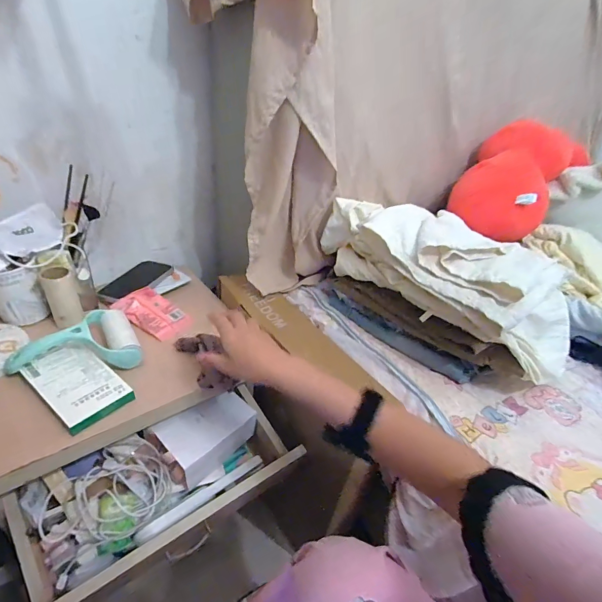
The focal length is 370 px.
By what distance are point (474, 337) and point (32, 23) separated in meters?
0.761

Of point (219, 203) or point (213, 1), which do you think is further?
point (219, 203)

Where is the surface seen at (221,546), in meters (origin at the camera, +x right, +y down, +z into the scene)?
(-0.180, 0.556, 0.788)

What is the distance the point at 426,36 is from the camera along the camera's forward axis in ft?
2.526

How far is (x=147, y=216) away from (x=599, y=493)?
0.873m

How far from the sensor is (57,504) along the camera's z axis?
1.649 feet

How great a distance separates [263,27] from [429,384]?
553 mm

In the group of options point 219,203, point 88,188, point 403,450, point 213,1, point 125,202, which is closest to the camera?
point 403,450

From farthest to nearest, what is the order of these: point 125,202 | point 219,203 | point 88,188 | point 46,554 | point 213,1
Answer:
point 219,203, point 125,202, point 88,188, point 213,1, point 46,554

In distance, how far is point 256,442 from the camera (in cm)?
64.5

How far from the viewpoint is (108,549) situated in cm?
49.3

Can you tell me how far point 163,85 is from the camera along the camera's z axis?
2.216 feet

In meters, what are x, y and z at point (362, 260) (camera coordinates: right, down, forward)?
(0.102, -0.066, 0.627)

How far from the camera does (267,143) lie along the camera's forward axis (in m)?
0.600

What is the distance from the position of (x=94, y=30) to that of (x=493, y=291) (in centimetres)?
69.9

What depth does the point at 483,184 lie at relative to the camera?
84.7 centimetres

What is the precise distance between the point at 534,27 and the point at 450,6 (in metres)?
0.539

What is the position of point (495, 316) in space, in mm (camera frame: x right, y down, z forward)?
(252, 23, 487)

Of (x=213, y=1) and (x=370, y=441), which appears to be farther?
(x=213, y=1)

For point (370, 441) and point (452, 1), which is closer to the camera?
point (370, 441)

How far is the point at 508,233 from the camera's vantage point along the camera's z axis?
86.8cm

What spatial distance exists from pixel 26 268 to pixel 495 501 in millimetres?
678

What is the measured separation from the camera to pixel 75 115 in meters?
0.624
